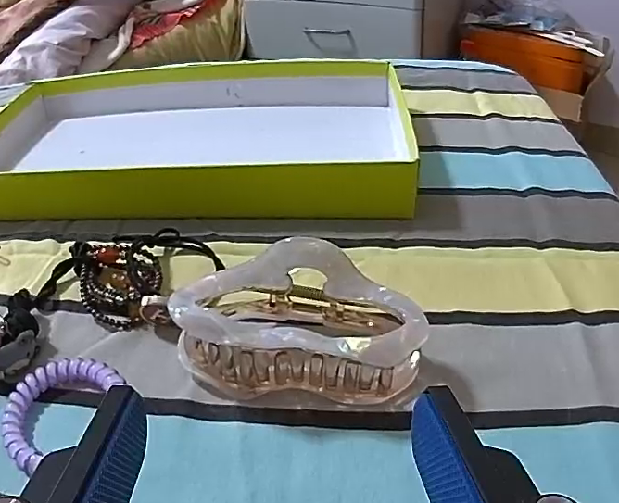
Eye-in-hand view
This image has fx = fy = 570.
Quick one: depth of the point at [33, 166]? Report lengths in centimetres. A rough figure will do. 35
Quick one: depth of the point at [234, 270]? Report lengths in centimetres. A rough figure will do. 21
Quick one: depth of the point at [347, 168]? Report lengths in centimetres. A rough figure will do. 28
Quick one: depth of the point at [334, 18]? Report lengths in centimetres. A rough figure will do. 107
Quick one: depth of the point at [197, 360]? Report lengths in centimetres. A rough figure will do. 20
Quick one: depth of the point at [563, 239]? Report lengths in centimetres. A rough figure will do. 28
